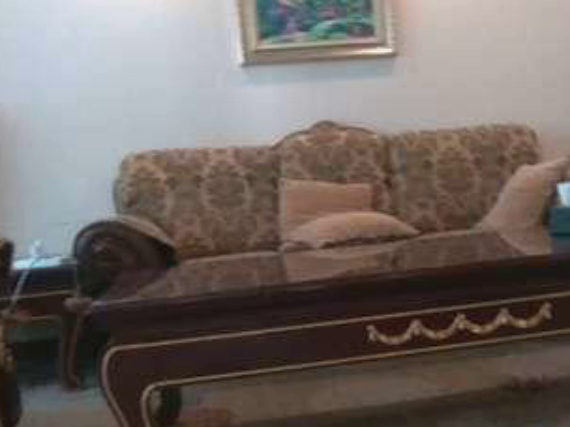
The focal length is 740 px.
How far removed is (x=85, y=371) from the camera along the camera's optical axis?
3076 millimetres

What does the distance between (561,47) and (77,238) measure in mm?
2766

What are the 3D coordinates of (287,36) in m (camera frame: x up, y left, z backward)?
(0.906, -0.019, -3.895)

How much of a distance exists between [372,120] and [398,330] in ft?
7.68

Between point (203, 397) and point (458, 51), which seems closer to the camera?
point (203, 397)

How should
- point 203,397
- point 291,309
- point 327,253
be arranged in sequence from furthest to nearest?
point 203,397 → point 327,253 → point 291,309

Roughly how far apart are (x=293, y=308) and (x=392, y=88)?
8.125ft

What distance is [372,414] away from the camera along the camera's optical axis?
2.29 meters

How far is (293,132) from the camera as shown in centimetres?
390.7

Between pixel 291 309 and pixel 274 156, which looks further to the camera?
pixel 274 156

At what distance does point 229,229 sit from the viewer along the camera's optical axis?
351.1 centimetres

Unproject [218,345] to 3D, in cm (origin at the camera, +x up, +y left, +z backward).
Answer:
(-30.4, 15.1, -168.4)

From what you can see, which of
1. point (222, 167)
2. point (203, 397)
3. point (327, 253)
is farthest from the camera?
point (222, 167)

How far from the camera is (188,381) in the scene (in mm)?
1674

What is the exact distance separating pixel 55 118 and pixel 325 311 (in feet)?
8.22

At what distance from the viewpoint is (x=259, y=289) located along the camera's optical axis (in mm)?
1664

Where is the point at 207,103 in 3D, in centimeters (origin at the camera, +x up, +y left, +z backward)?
(55.3, 39.2, -385.3)

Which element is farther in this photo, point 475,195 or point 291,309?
point 475,195

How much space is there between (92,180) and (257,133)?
0.87 meters

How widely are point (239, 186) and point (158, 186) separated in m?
0.38

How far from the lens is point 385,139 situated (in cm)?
371.9

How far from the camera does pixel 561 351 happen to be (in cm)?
278.5

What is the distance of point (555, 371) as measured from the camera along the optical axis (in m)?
2.56
